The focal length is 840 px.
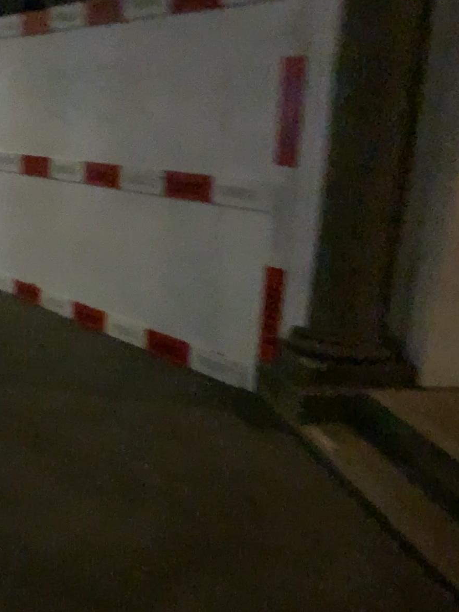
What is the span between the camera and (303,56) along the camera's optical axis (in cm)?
410

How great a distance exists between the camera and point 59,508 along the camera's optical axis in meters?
3.00

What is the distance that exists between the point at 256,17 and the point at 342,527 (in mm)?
2629

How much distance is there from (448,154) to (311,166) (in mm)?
637

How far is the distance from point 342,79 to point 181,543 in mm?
2234

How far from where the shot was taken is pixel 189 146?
484cm

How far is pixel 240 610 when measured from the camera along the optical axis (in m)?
2.41

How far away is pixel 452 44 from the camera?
3.92 meters

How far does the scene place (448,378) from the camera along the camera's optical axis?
4093mm

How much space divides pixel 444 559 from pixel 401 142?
195 centimetres

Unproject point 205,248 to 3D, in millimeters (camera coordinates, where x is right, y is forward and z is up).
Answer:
(-140, 4844, 326)

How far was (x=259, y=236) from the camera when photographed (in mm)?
4503

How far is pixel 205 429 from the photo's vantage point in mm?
3903

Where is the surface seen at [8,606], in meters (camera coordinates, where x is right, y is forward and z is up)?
(-0.63, 2.33, -0.86)

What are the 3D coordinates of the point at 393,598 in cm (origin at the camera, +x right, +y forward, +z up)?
(51, 252, -90)

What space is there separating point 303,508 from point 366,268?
130 cm

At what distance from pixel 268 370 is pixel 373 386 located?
0.56 m

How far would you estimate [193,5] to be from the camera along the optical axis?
15.5 feet
